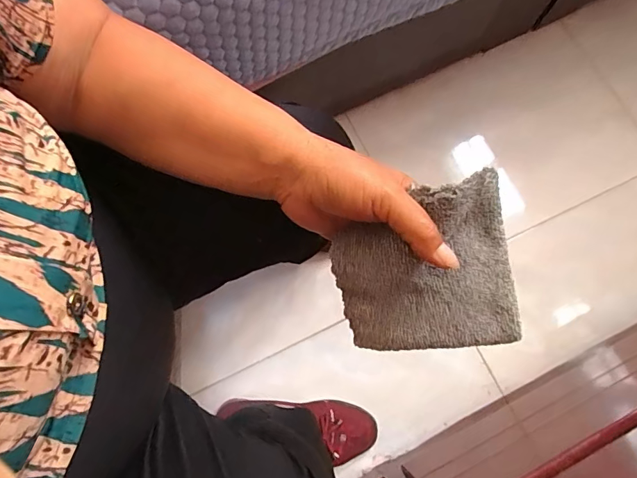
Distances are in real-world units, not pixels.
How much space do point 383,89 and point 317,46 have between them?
0.967ft

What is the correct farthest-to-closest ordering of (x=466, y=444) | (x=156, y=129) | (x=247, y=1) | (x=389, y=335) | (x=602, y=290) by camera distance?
(x=602, y=290)
(x=466, y=444)
(x=247, y=1)
(x=389, y=335)
(x=156, y=129)

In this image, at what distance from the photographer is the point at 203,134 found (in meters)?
0.272

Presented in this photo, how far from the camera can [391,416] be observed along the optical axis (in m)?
0.658

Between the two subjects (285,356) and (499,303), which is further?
(285,356)

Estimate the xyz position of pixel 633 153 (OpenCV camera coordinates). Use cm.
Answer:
(56.8, -15.4, 77.8)

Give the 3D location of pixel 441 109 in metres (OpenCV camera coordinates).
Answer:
(0.227, -0.240, 0.788)

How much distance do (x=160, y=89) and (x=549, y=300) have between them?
695mm

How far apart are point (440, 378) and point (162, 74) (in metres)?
0.600

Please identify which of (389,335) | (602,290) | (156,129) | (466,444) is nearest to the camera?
(156,129)

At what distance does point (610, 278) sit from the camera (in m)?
0.726

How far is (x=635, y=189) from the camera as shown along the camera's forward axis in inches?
30.24

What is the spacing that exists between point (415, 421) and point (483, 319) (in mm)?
436

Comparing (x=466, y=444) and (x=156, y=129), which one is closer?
(x=156, y=129)

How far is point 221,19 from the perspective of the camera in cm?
38.2

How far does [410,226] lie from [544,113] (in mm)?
669

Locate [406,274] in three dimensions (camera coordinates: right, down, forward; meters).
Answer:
(0.060, 0.024, 0.289)

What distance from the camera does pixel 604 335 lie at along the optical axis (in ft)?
2.296

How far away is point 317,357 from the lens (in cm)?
67.5

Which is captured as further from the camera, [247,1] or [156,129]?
[247,1]

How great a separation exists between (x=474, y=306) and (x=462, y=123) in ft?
1.907

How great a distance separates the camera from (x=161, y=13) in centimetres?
34.7

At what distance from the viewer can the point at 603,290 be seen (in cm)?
72.0
